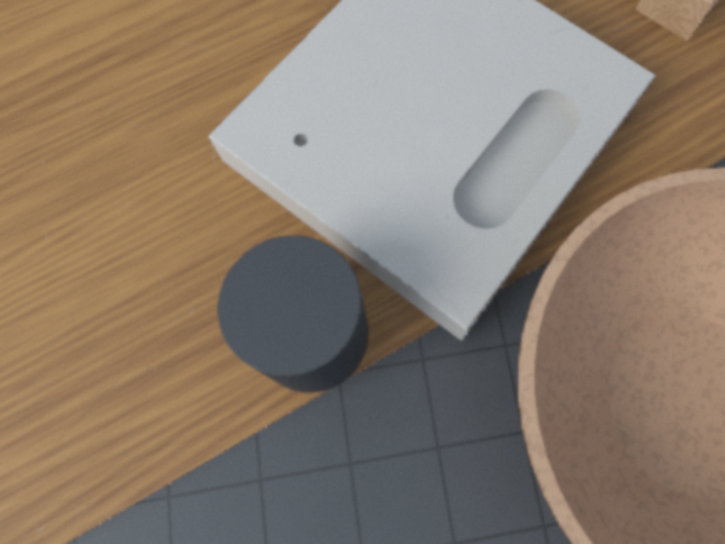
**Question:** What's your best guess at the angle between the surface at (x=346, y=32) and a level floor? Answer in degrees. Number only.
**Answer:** 0

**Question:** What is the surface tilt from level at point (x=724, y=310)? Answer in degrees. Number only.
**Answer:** 34

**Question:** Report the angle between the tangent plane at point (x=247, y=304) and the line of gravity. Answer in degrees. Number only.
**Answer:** 90

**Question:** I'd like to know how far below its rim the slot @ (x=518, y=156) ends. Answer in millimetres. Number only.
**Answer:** 8

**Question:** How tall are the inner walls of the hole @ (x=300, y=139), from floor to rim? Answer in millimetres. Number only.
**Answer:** 5

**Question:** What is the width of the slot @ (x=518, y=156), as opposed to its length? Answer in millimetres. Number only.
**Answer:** 22

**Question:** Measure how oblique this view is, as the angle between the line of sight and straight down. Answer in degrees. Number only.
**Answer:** 16

